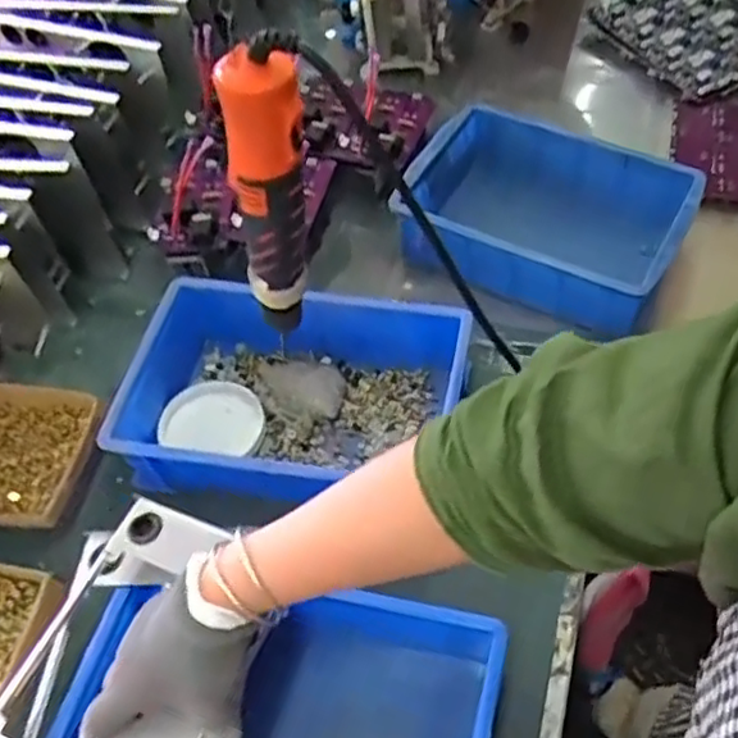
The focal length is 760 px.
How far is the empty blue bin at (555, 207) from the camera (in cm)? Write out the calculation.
Endpoints: (410, 166), (673, 262)
Physical span ≈ 30.8 cm
Apparent span = √((673 - 410)² + (262 - 166)²) = 280 px
Depth = focal length · physical span / apparent span = 760 · 30.8 / 280 = 83.6 cm
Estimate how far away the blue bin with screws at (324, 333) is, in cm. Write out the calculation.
Endpoints: (129, 366), (457, 401)
Physical span ≈ 31.5 cm
Apparent span = √((457 - 129)² + (401 - 366)²) = 330 px
Depth = focal length · physical span / apparent span = 760 · 31.5 / 330 = 72.5 cm
